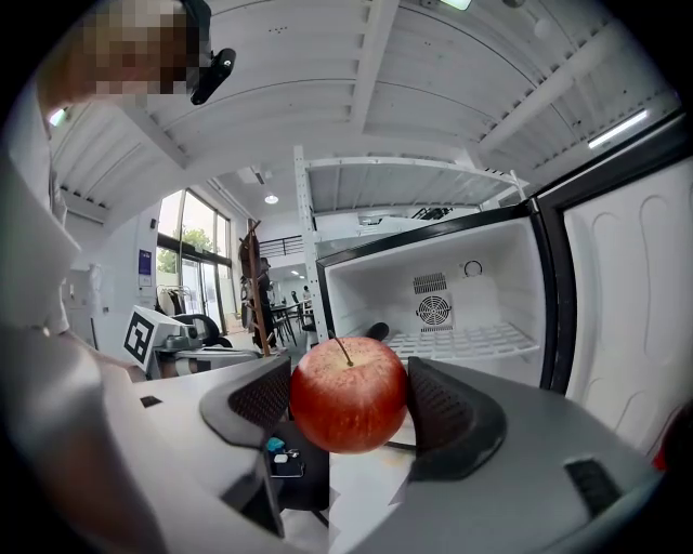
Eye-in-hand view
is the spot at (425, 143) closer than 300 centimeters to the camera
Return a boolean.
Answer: true
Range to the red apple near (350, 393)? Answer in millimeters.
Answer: 71 millimeters
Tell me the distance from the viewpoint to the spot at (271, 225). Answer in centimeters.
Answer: 645.3 centimeters
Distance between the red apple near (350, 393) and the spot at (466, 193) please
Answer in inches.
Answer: 72.8 inches
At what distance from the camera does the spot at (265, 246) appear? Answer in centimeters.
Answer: 648.5 centimeters
